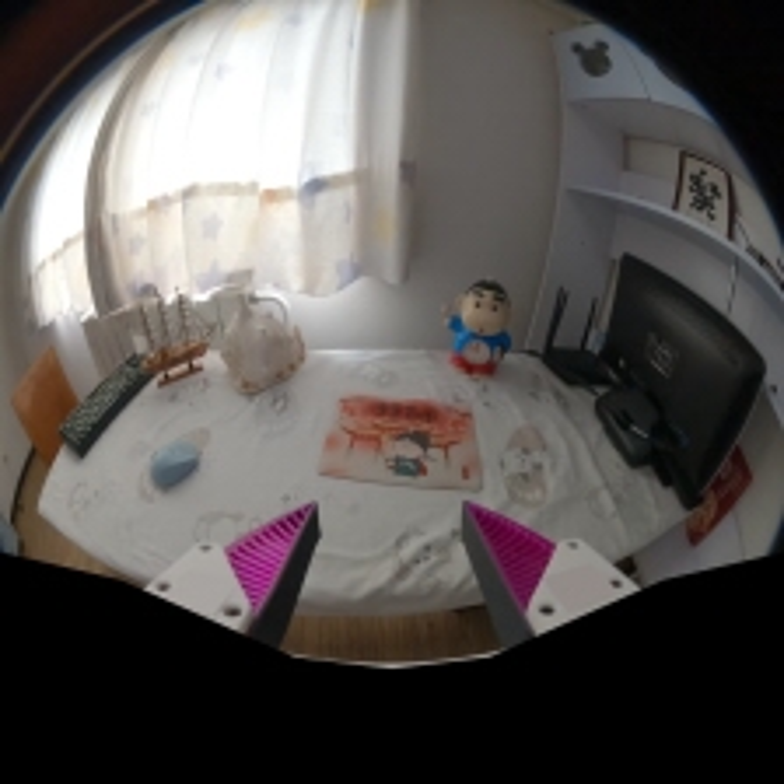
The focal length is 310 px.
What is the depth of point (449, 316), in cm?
68.3
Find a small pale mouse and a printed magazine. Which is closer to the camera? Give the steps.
Small pale mouse: pixel (176, 460), depth ~ 38.7 cm
Printed magazine: pixel (397, 435), depth ~ 53.7 cm
Compare the depths: 38.7 < 53.7
Closer: small pale mouse
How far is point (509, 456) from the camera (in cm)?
51.2
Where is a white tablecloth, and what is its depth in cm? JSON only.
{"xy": [351, 498], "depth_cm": 42.6}
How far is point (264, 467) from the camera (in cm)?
44.9
